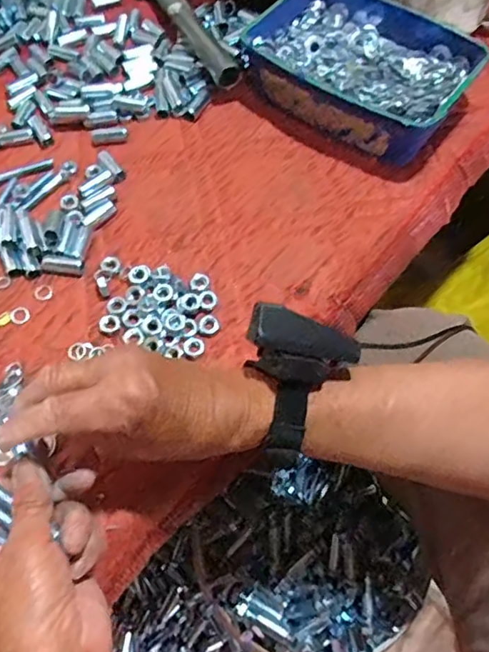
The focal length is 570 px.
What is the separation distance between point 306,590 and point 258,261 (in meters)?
0.316

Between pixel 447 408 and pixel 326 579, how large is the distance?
0.267m

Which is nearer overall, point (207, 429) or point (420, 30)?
point (207, 429)

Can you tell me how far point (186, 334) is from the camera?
45.5cm

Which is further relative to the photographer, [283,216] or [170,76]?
[170,76]

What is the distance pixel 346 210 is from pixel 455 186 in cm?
11.6

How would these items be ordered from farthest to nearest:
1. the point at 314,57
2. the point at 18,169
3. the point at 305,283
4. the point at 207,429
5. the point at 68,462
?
the point at 314,57 → the point at 18,169 → the point at 305,283 → the point at 68,462 → the point at 207,429

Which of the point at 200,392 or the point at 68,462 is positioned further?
the point at 68,462

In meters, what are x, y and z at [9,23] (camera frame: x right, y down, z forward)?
(-0.257, -0.331, 0.613)

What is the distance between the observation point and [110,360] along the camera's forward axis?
1.091ft

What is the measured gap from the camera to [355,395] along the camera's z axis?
377mm

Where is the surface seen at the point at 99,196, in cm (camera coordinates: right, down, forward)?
(-13.1, -11.6, 51.0)

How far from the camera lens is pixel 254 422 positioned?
14.30 inches

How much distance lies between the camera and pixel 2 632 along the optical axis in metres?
0.288

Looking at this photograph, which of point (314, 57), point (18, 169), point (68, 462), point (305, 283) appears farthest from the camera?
point (314, 57)

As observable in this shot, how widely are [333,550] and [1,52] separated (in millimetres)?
612

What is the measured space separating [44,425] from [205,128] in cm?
36.1

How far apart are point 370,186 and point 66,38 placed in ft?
1.210

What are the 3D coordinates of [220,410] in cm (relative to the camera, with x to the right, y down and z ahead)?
(-1.5, 5.2, 35.4)

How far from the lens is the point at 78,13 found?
0.628 meters

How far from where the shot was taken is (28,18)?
2.022 feet

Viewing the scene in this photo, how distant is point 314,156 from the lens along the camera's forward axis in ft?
1.785

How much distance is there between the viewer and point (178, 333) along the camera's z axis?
453 mm
